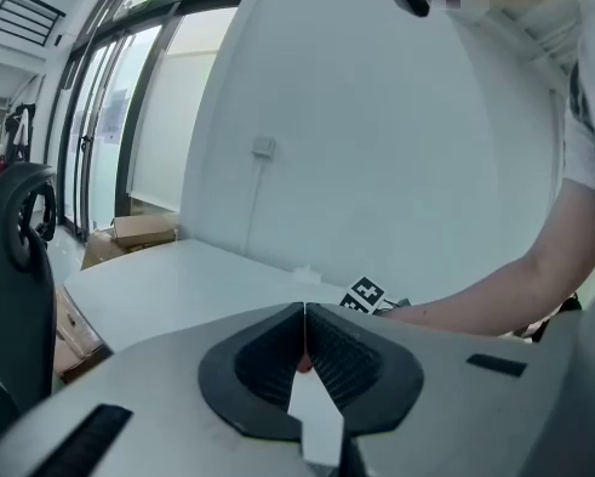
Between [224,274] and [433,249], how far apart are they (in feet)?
3.011

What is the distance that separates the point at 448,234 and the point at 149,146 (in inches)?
80.11

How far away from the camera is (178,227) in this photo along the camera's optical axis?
0.823m

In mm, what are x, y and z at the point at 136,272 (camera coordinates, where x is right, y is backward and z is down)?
(-510, -474, 121)

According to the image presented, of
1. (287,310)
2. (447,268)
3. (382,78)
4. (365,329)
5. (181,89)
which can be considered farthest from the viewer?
(181,89)

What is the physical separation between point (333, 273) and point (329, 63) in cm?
95.1

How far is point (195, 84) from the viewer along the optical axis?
3.044ft

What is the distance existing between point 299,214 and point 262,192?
0.191 meters

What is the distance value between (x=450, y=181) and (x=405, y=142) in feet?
0.938

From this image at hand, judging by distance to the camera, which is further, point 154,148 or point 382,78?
point 154,148

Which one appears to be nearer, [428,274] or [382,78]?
[382,78]

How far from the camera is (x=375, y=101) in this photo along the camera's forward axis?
0.611m

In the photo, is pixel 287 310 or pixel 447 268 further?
pixel 447 268

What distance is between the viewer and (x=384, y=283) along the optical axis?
2.704 feet

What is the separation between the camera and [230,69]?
0.613 m

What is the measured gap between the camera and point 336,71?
587 millimetres

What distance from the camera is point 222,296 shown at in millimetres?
517

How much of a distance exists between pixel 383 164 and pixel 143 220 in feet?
3.652

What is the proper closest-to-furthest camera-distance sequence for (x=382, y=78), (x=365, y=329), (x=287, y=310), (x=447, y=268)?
(x=365, y=329)
(x=287, y=310)
(x=382, y=78)
(x=447, y=268)

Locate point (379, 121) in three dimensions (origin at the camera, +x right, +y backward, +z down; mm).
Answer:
(350, -636, -484)

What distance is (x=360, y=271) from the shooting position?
2.680ft

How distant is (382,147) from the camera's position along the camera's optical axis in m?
0.665

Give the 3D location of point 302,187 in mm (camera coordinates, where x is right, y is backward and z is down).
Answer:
(20, -749, -215)
